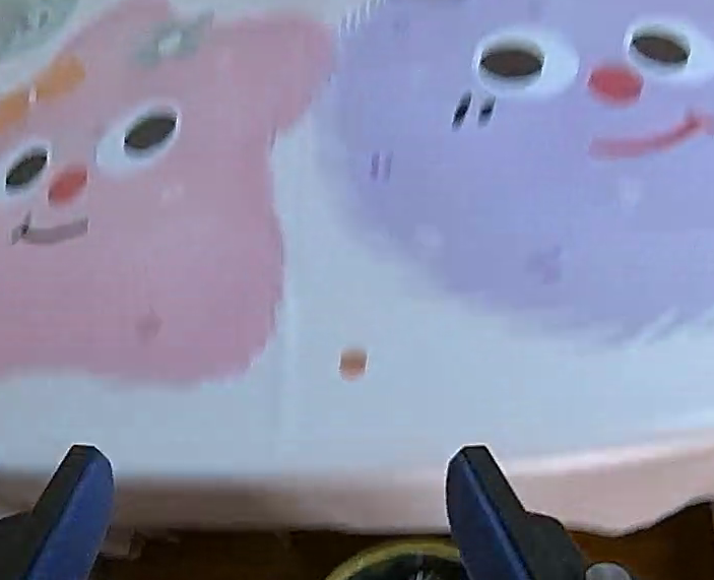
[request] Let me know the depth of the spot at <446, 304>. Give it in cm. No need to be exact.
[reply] About 29 centimeters
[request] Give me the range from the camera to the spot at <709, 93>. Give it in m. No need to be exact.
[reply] About 0.32 meters
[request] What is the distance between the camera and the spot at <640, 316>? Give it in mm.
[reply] About 268 millimeters
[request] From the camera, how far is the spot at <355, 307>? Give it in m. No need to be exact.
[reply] About 0.31 meters
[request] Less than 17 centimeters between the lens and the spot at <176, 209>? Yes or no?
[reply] No
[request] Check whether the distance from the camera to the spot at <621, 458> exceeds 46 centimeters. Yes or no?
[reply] No
